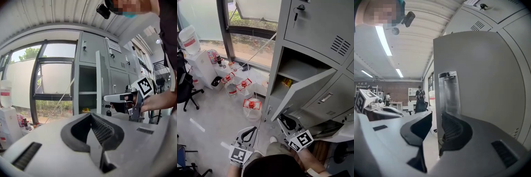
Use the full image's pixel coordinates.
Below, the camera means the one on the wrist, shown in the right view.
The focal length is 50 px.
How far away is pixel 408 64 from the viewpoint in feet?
7.658

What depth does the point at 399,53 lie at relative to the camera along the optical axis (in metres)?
1.453

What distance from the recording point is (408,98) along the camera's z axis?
357.4 cm

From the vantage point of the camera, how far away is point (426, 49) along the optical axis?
1676 millimetres

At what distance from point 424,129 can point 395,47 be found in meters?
2.508

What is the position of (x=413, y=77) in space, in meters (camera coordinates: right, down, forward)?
(-2.308, -0.919, 3.708)

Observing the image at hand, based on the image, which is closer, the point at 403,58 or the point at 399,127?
the point at 399,127

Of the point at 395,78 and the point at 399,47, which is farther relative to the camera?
the point at 395,78

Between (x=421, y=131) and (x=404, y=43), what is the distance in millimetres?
2291

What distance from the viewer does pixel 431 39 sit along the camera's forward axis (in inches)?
50.75

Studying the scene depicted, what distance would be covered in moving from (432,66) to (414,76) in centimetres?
202.6

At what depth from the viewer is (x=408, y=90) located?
3637mm

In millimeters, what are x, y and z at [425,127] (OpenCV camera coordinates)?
(-27, 63, 71)

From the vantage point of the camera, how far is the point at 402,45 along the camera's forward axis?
1198 mm

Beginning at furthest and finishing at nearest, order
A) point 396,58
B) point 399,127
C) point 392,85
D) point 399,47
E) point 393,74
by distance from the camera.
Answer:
point 392,85 → point 393,74 → point 396,58 → point 399,47 → point 399,127

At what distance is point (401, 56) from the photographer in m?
1.655

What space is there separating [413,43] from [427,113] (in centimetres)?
218.2
